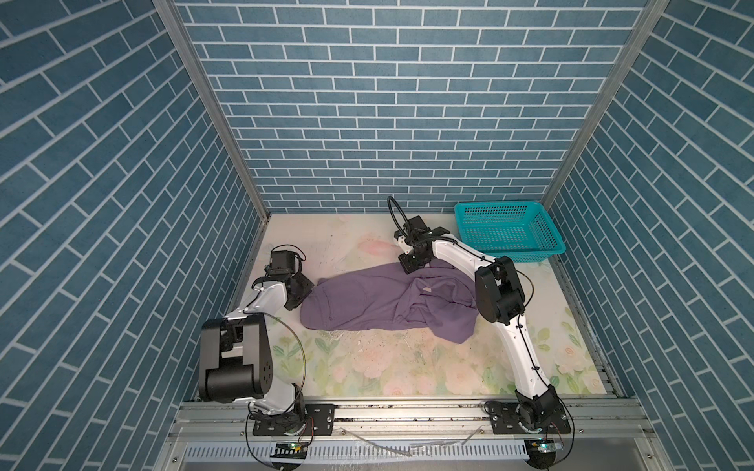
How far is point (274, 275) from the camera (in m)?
0.733
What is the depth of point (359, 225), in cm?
120.0
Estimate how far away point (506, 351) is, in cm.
67.8
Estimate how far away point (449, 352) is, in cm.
86.9
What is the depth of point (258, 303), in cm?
54.0
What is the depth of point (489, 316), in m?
0.631
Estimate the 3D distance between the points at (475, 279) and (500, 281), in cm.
9.7
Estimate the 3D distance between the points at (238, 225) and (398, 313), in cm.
67.8
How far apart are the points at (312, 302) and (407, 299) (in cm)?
29.6
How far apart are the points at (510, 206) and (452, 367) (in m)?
0.658
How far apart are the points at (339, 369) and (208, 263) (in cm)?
51.1
